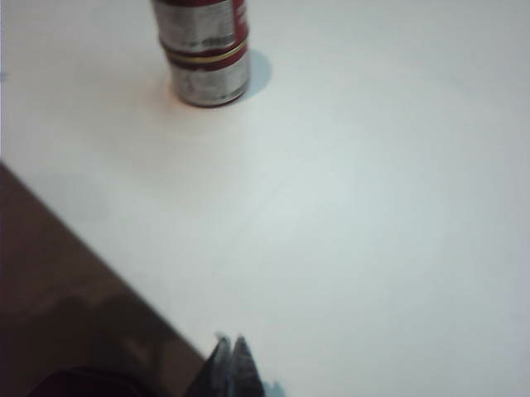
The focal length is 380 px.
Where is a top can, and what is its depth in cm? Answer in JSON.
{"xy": [195, 28], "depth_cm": 19.5}
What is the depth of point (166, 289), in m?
0.174
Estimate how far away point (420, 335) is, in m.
0.163
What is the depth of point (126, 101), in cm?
24.2
